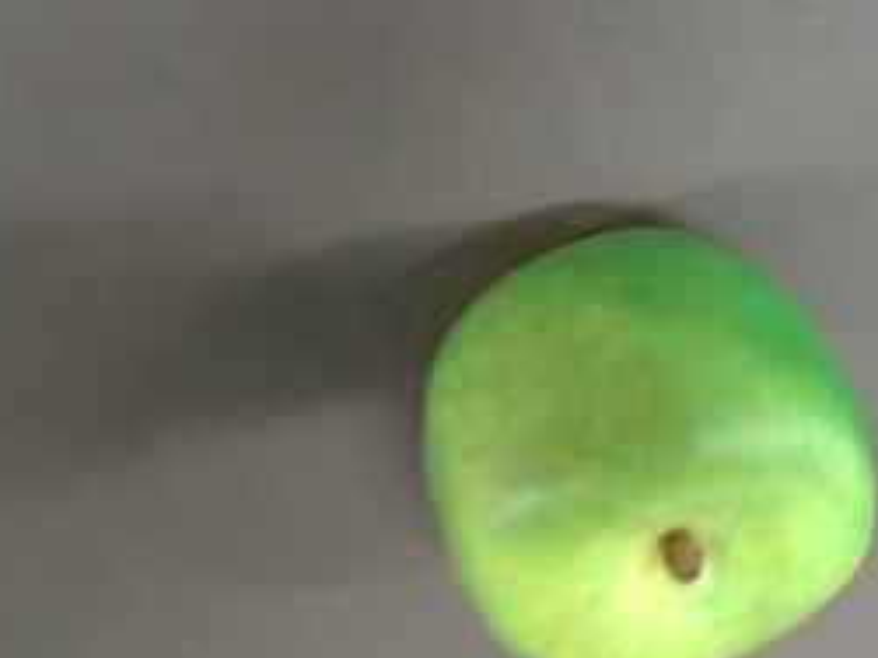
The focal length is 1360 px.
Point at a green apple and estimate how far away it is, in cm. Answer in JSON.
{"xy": [645, 439], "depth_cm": 21.7}
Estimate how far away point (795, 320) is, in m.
0.240
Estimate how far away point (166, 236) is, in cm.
26.2
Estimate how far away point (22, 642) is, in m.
0.300
